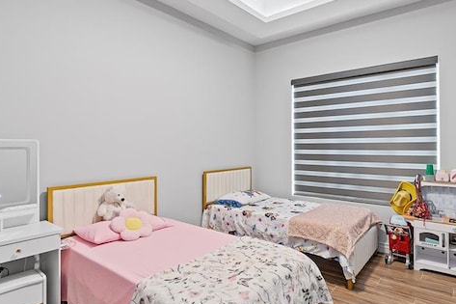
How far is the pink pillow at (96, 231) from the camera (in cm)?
249.4
